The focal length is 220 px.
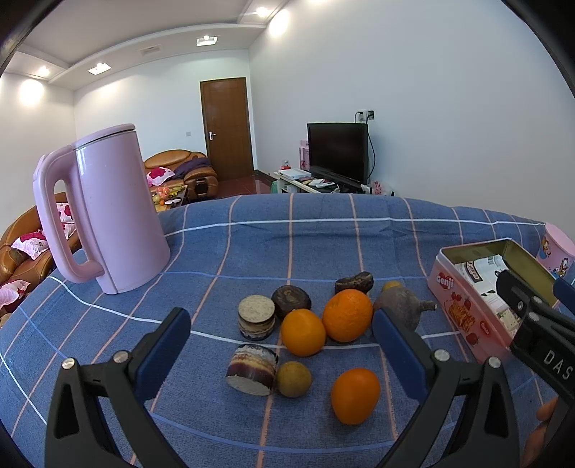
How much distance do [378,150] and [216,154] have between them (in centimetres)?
328.4

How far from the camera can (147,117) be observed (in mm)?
2923

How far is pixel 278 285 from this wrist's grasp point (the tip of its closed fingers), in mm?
119

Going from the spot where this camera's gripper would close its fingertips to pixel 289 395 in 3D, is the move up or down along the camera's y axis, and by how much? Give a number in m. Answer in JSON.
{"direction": "down", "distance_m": 0.068}

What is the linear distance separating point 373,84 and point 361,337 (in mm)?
1692

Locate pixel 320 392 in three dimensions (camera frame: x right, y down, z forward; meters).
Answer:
(0.029, 0.109, 0.136)

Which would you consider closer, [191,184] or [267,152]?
[191,184]

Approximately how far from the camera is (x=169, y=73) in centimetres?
271.4

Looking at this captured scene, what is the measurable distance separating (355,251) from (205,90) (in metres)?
4.354

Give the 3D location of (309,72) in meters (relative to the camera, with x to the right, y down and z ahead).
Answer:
(0.294, -1.820, 1.766)

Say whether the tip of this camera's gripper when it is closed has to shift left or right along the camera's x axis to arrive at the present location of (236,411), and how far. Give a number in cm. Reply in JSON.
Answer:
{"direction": "left", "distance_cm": 3.2}

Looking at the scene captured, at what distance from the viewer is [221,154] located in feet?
12.608

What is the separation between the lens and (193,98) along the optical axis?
124.00 inches

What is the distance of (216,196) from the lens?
10.549 ft

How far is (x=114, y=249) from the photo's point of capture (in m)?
0.223

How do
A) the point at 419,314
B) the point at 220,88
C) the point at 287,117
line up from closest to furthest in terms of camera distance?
the point at 419,314, the point at 287,117, the point at 220,88

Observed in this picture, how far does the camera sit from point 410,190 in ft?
3.997

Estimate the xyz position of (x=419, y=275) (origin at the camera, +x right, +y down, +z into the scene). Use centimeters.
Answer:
(17.7, 3.7, 24.1)

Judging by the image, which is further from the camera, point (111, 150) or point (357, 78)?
point (357, 78)

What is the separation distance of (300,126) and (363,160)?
4.120 feet

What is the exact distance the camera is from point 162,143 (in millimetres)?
3269

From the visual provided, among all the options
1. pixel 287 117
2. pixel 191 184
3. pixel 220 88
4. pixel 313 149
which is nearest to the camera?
pixel 313 149

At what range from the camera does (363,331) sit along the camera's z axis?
0.527ft

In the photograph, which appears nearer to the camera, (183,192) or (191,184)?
(183,192)

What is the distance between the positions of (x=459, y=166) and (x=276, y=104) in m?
2.632

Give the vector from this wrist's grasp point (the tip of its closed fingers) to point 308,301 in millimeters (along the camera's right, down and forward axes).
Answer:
(26, 18, 72)

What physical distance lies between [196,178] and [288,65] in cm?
201.1
